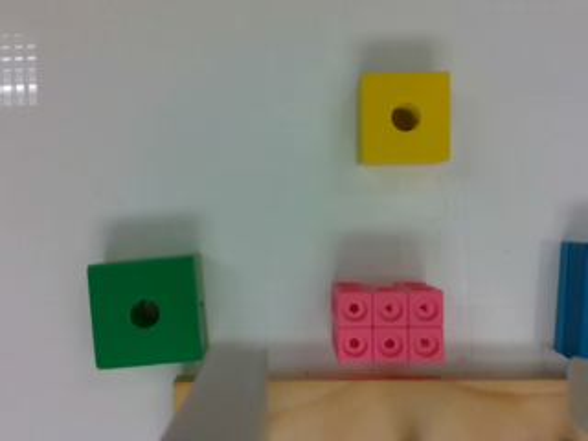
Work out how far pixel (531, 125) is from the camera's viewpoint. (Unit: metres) Approx. 0.347 metres
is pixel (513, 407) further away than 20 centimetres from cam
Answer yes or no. Yes
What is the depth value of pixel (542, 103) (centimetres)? Approx. 34.7 centimetres
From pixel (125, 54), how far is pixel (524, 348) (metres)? Approx. 0.302 metres
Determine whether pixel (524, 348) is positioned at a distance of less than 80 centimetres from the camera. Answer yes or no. Yes
